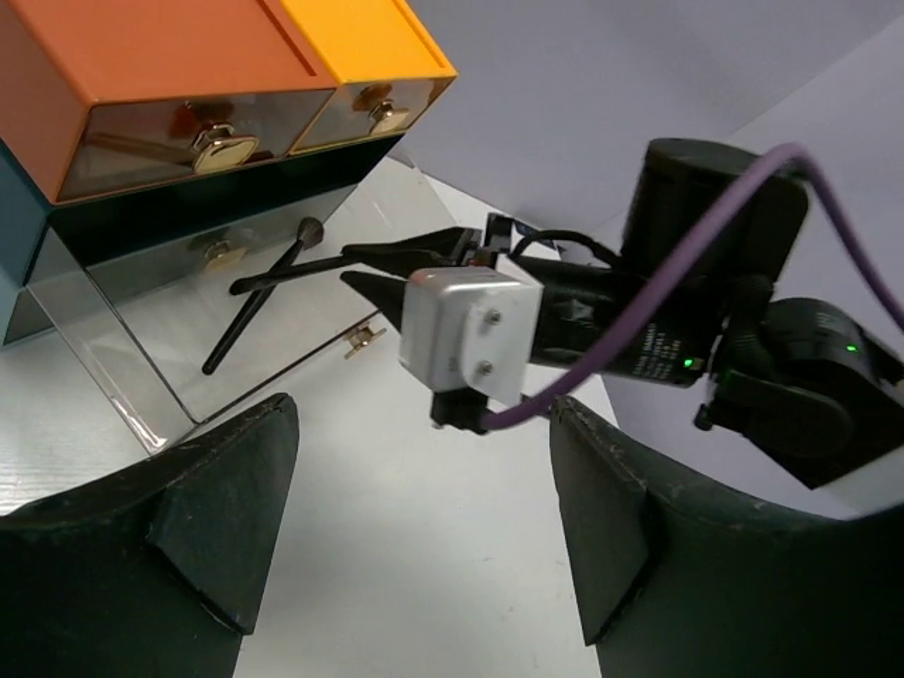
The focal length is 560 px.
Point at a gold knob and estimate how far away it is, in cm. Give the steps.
Pixel: (221, 149)
Endpoints: (196, 152), (257, 138)
Span in the image = sqrt((257 - 196)^2 + (152 - 138)^2) = 63 px
Real span ≈ 3.4 cm
Depth = focal length * real span / span in the image = 560 * 3.4 / 63 = 30.2 cm
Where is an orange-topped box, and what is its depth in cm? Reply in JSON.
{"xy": [130, 92], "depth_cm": 23.1}
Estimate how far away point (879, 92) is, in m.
0.731
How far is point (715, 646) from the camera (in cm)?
6.3
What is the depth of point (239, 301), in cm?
50.5
